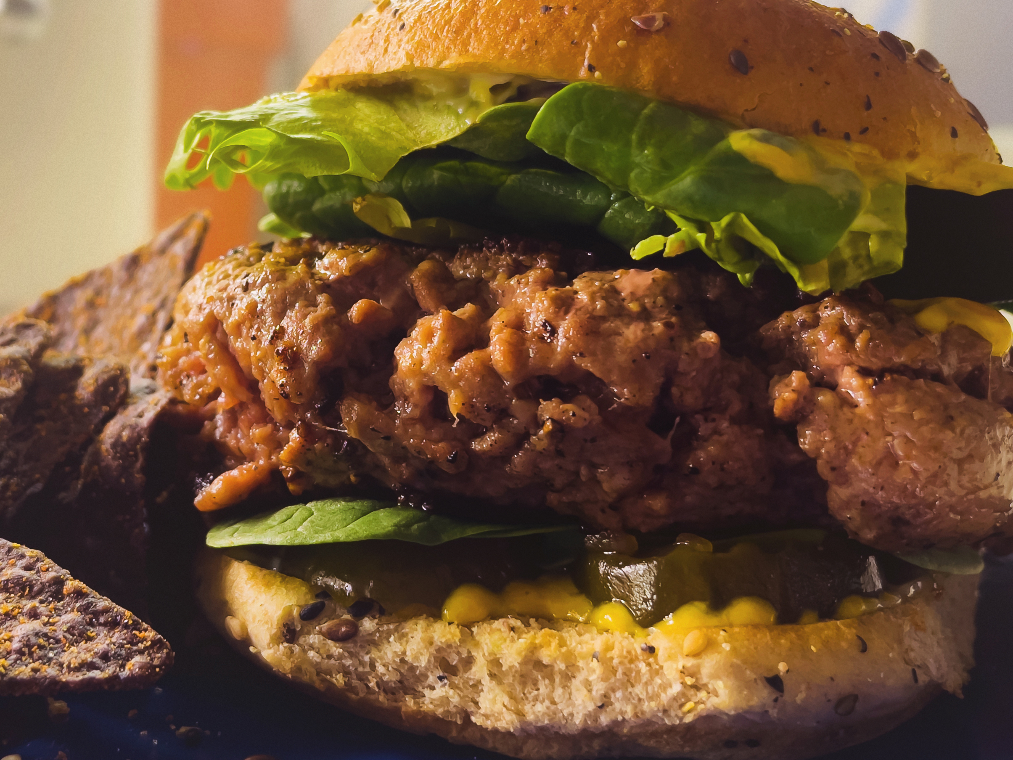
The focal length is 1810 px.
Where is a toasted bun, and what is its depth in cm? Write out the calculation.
Position in the image: (612, 674)
Edge pixels: (212, 620), (958, 687)
Span in the image = sqrt((958 - 212)^2 + (687 - 620)^2) = 749 px
True span ≈ 9.7 cm
Distance from the camera = focal length * true span / span in the image = 1810 * 9.7 / 749 = 23.4 cm
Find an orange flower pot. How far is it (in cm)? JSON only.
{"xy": [217, 48], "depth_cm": 74.1}
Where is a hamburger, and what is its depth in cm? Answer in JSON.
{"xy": [627, 364], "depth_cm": 22.9}
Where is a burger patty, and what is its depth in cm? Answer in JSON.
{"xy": [615, 396], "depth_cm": 23.3}
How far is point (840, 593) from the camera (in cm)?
23.7
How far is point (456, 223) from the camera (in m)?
0.258
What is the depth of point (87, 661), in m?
0.223
